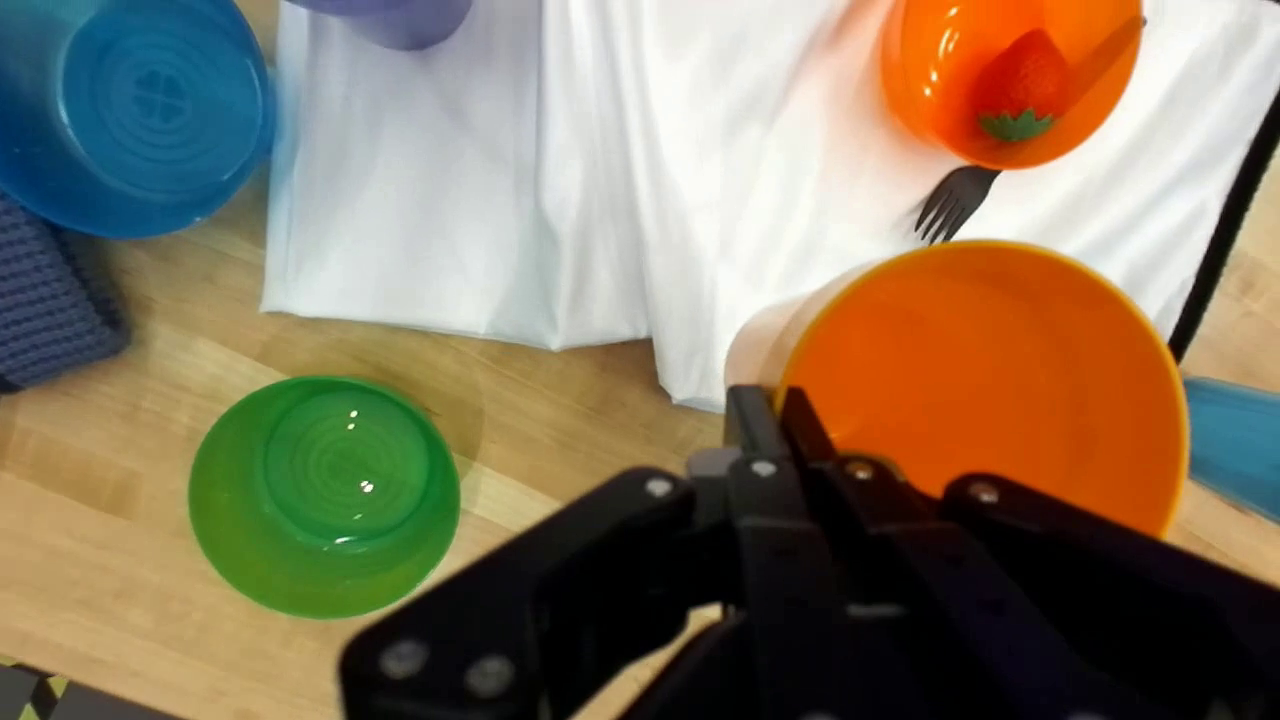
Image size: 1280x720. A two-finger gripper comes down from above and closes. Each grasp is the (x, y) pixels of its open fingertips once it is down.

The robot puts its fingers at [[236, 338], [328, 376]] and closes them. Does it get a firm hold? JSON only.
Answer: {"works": false, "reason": "off_balance"}

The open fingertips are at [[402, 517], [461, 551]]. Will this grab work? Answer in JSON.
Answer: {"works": true}

